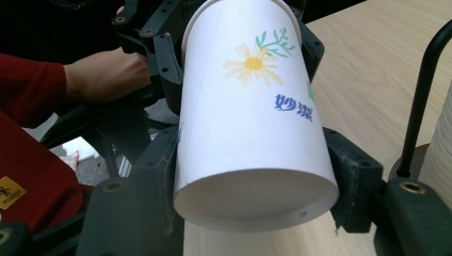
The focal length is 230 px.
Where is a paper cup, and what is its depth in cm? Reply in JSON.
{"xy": [255, 186], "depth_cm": 6.0}
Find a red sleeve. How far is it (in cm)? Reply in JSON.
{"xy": [32, 79], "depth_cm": 34.9}
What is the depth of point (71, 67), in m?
0.39
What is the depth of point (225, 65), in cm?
6.8
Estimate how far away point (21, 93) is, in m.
0.34
